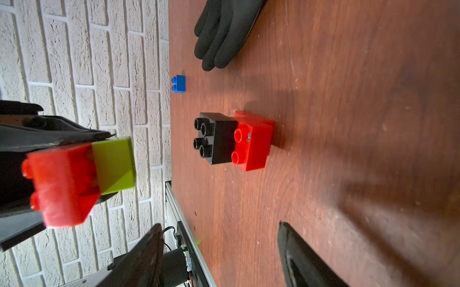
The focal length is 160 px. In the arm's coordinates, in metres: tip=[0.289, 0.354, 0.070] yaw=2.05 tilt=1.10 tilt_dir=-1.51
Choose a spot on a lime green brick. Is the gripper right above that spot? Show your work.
Lime green brick: pixel (112, 151)
Going straight down, the gripper lands at: (290, 208)
Gap right in the picture ≈ -0.057 m
Gap up in the picture ≈ 0.041 m
Picture right, in the arm's axes = (cos(yaw), sin(yaw)) = (cos(2.05), sin(2.05)) = (-0.461, 0.887)
Picture up, in the arm's axes = (-sin(yaw), cos(yaw)) = (-0.887, -0.461)
Move = gap right · picture right + gap up · picture up = -0.057 · (-0.461, 0.887) + 0.041 · (-0.887, -0.461) = (-0.010, -0.069) m
Goal = tip + move = (0.289, 0.354) + (-0.010, -0.069) = (0.279, 0.285) m
Distance to move = √((-0.010)² + (-0.069)²) = 0.070 m
Lined up (within 0.02 m)? 0.070 ≥ 0.02, so no
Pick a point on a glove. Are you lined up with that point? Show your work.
Glove: pixel (227, 18)
Going straight down, the gripper lands at: (290, 208)
Gap right in the picture ≈ -0.058 m
Gap up in the picture ≈ 0.152 m
Picture right, in the arm's axes = (cos(yaw), sin(yaw)) = (cos(2.05), sin(2.05)) = (-0.461, 0.887)
Picture up, in the arm's axes = (-sin(yaw), cos(yaw)) = (-0.887, -0.461)
Move = gap right · picture right + gap up · picture up = -0.058 · (-0.461, 0.887) + 0.152 · (-0.887, -0.461) = (-0.108, -0.122) m
Goal = tip + move = (0.289, 0.354) + (-0.108, -0.122) = (0.181, 0.232) m
Distance to move = √((-0.108)² + (-0.122)²) = 0.163 m
Lined up (within 0.02 m)? 0.163 ≥ 0.02, so no
